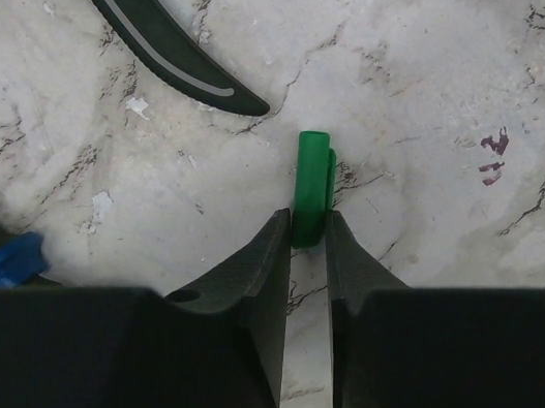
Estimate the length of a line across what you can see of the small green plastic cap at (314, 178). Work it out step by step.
Real span ≈ 4.2 cm
Opposite edges: (309, 247), (319, 132)
Span in the image = √((319 - 309)² + (247 - 132)²) = 115 px
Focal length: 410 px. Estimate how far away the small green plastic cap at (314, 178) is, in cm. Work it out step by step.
Distance = focal length × real span / span in the image = 410 × 4.2 / 115 = 15.0 cm
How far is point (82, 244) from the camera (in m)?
0.157
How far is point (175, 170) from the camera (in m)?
0.151
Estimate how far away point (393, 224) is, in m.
0.156
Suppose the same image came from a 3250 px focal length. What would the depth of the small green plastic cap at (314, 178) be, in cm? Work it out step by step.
Distance = focal length × real span / span in the image = 3250 × 4.2 / 115 = 118.7 cm
